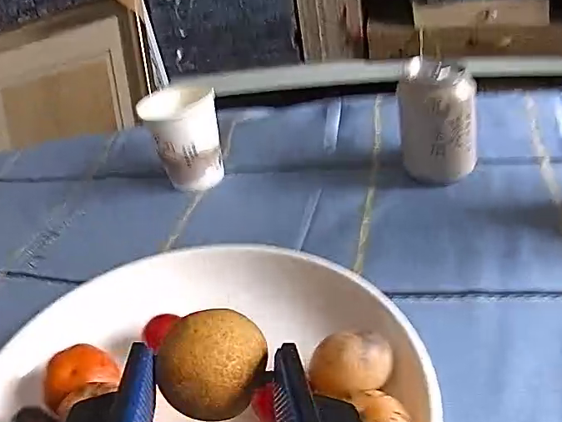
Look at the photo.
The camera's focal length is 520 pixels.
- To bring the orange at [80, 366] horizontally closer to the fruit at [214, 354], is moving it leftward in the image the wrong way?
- Yes
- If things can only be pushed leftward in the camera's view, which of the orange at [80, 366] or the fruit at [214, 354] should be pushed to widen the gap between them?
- The orange
